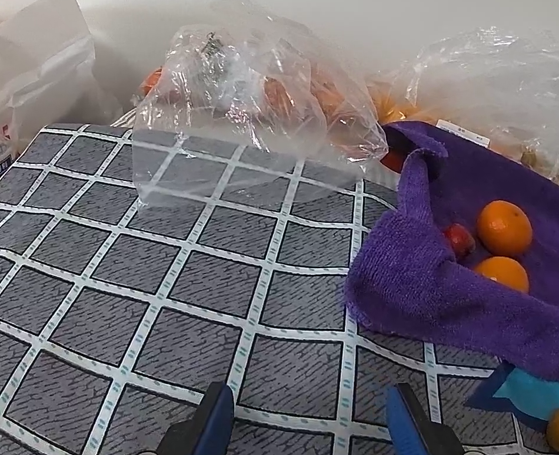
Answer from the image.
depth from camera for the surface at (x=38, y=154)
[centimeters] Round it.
Roughly 23 cm

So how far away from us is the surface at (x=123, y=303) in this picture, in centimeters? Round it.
Roughly 15 cm

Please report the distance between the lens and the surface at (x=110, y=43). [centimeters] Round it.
Roughly 44 cm

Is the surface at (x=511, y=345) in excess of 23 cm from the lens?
No

